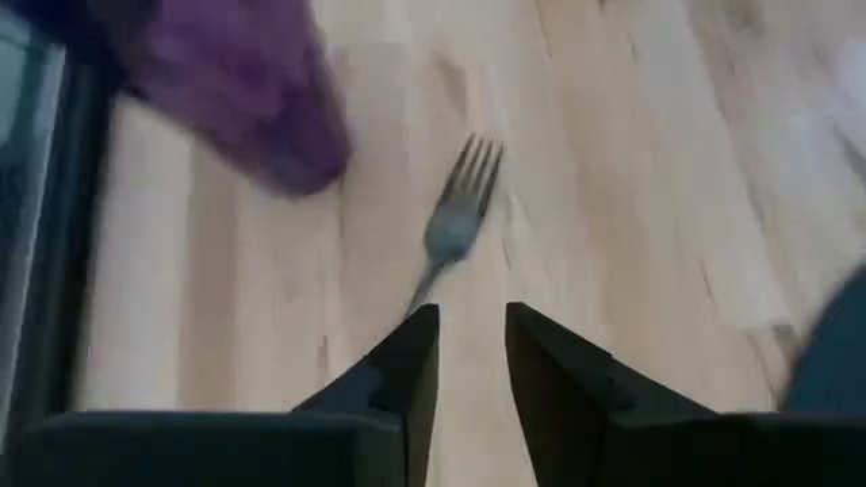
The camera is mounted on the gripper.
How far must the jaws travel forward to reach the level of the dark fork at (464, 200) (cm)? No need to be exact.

Estimated 13 centimetres.

